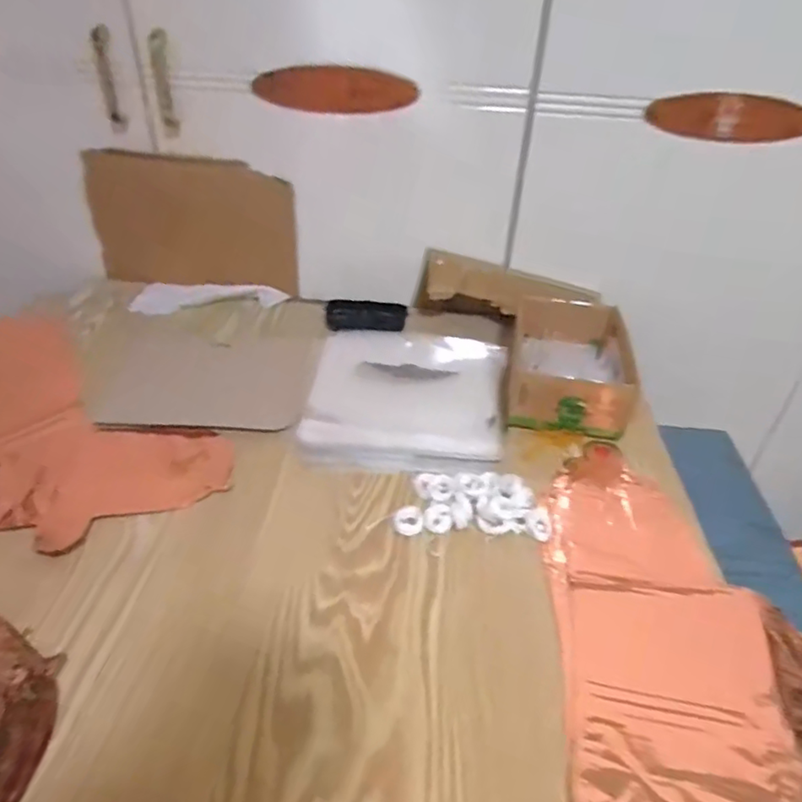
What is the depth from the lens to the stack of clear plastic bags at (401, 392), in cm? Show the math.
Edges: (299, 420), (502, 420)
Actual size across the view ~ 23.5 cm
Apparent size = 502 - 299 = 203 px
Focal length ~ 600 px
Distance = focal length * actual size / apparent size = 600 * 23.5 / 203 = 69.5 cm
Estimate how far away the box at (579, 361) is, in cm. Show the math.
Edges: (571, 302), (572, 432)
Actual size across the view ~ 15.2 cm
Apparent size = sqrt((572 - 571)**2 + (432 - 302)**2) = 130 px
Distance = focal length * actual size / apparent size = 600 * 15.2 / 130 = 70.2 cm
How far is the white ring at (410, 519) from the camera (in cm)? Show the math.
Edges: (408, 505), (408, 537)
Actual size across the view ~ 2.8 cm
Apparent size = 537 - 505 = 32 px
Distance = focal length * actual size / apparent size = 600 * 2.8 / 32 = 52.5 cm
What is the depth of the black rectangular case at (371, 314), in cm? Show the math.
Edges: (325, 315), (407, 316)
Actual size across the view ~ 11.0 cm
Apparent size = sqrt((407 - 325)**2 + (316 - 315)**2) = 82 px
Distance = focal length * actual size / apparent size = 600 * 11.0 / 82 = 80.5 cm
